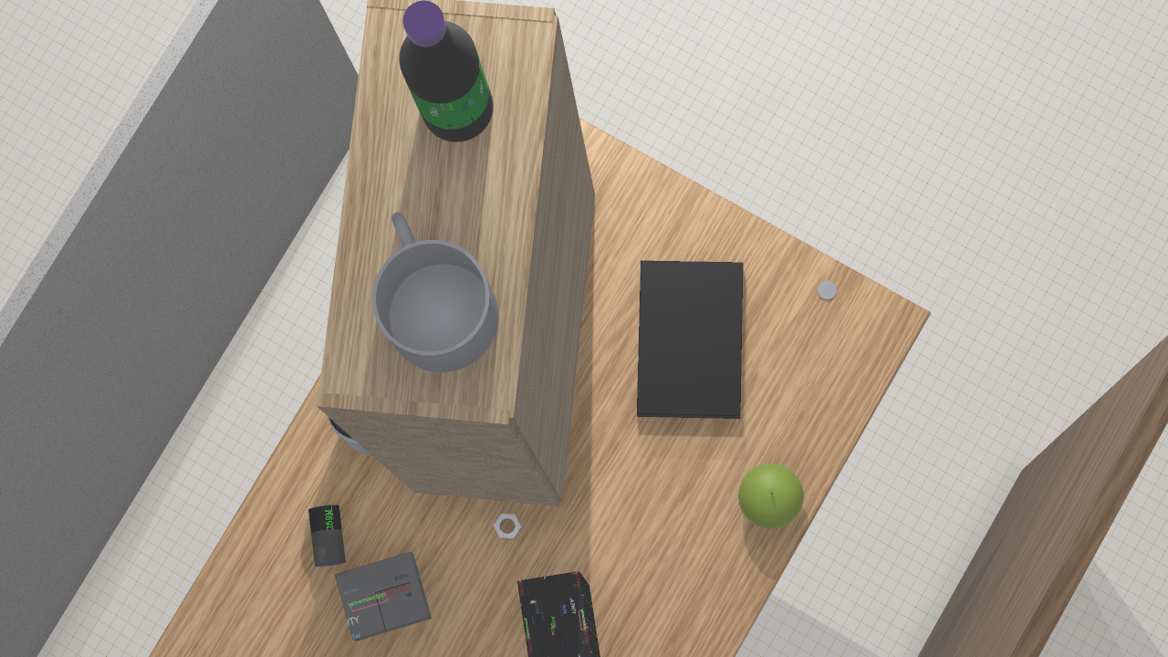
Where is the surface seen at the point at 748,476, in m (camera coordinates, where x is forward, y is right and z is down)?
(2.439, 0.172, 0.155)

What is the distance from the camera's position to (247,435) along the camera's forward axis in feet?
10.465

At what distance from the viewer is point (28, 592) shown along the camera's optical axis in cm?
296.9

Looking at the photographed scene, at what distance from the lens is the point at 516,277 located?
6.232ft

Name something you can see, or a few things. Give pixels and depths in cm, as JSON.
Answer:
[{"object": "battery", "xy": [327, 536], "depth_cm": 246.7}, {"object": "box", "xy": [382, 596], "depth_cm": 245.5}]

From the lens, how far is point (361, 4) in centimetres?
329.3

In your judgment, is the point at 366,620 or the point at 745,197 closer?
the point at 366,620

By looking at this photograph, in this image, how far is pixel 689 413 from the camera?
2481mm

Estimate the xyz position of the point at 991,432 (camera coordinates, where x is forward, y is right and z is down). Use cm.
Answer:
(313.6, 54.7, 13.9)

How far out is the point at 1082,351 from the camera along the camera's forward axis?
10.331 ft

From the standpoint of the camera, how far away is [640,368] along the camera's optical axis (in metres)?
2.493

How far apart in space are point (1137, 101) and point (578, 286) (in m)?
1.113

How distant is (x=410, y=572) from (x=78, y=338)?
1.635 feet

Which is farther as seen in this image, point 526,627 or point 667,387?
point 667,387

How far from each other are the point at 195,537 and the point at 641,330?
3.065ft

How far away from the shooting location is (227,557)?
2502 millimetres

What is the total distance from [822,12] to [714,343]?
35.76 inches

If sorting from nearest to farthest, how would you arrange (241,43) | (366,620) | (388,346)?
1. (388,346)
2. (366,620)
3. (241,43)
